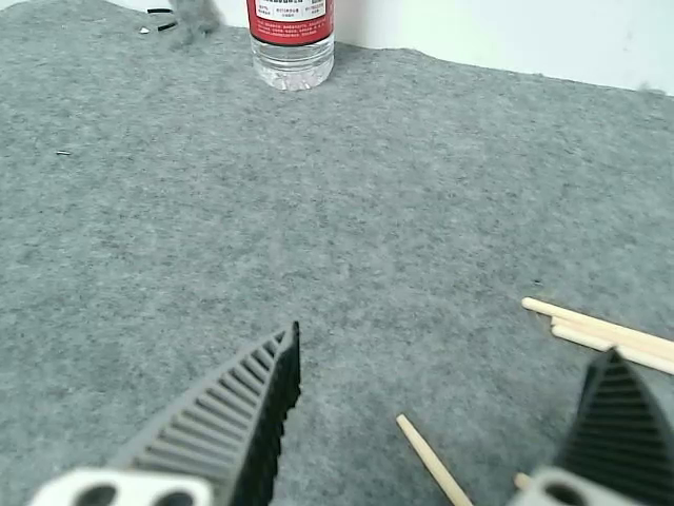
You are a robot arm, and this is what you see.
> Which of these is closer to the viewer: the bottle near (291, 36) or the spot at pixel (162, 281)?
The spot at pixel (162, 281), it seems.
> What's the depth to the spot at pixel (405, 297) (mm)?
The spot at pixel (405, 297) sits about 235 mm away.
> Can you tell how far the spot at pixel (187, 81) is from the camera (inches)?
I'd estimate 14.4 in.
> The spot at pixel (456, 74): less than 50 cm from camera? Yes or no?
Yes.
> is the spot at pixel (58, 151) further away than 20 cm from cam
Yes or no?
Yes.
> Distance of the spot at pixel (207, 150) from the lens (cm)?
Close to 31.1 cm.
